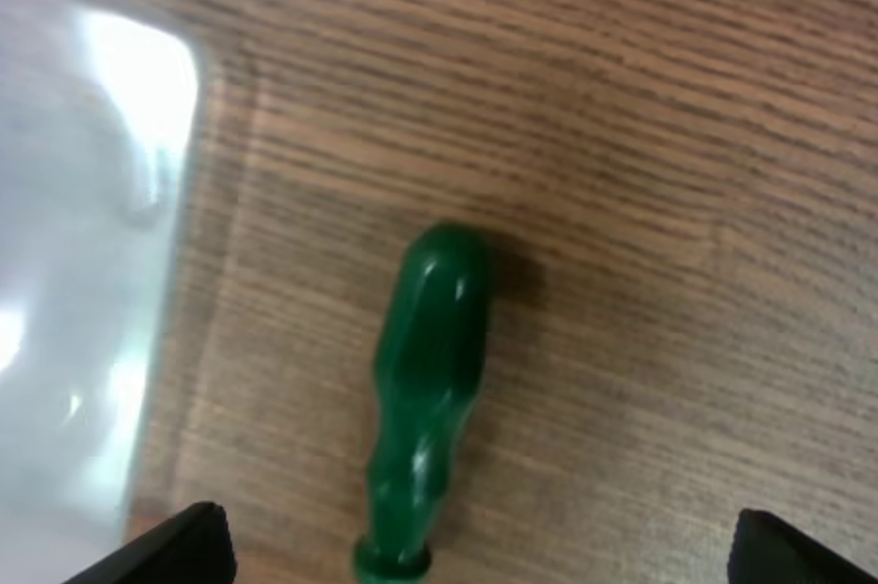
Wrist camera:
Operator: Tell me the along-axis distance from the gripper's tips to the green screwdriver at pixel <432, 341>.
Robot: 2cm
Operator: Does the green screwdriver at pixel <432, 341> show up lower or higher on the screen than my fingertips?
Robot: higher
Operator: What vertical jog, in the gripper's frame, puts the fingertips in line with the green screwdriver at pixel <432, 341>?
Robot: 2cm up
